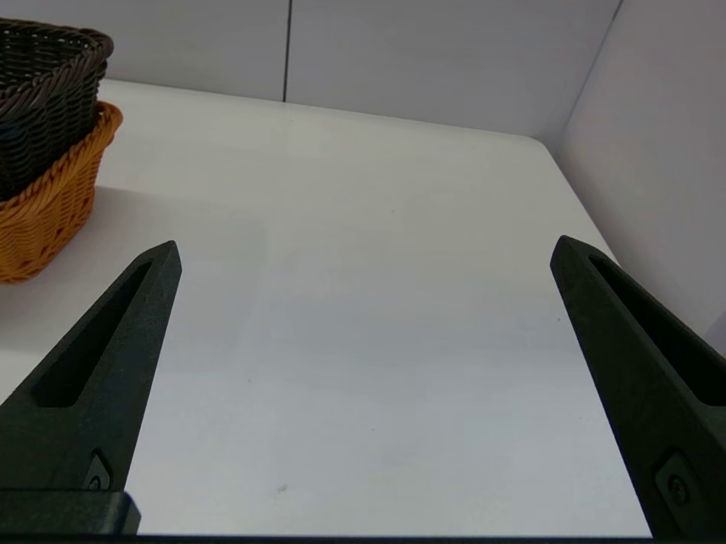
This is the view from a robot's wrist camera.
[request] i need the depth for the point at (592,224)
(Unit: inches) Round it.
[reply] 27 in
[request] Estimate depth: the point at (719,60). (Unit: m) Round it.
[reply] 0.54 m
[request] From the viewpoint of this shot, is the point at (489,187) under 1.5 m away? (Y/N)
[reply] Y
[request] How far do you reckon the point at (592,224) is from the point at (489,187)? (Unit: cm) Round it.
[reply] 14 cm
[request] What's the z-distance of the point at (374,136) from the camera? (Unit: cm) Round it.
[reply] 74 cm
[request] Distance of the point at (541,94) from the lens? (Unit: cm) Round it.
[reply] 78 cm
